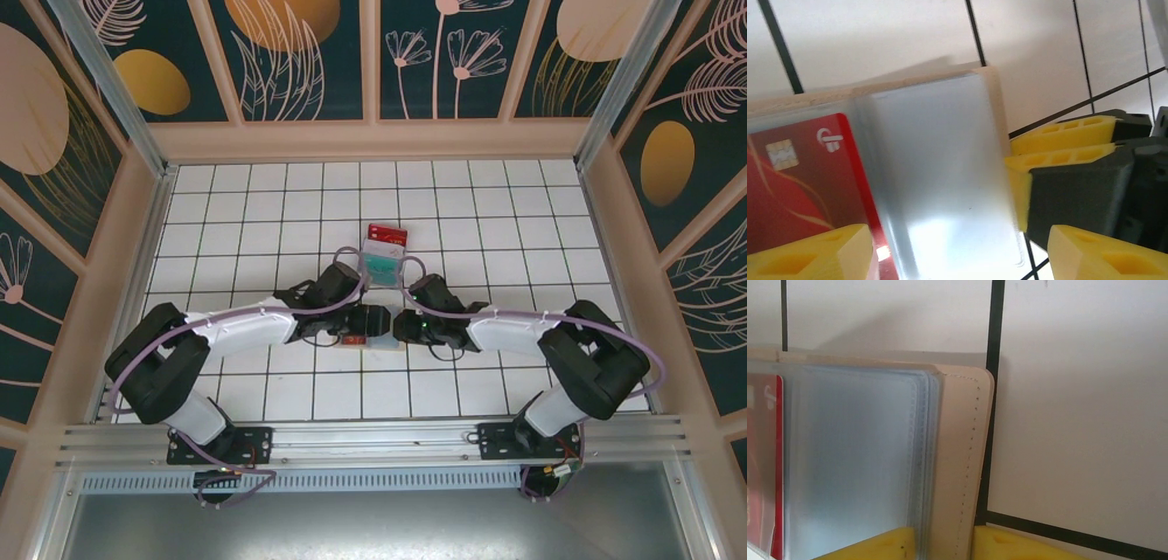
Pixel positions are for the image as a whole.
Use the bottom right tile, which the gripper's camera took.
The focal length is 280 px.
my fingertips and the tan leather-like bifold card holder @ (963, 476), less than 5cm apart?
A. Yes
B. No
A. Yes
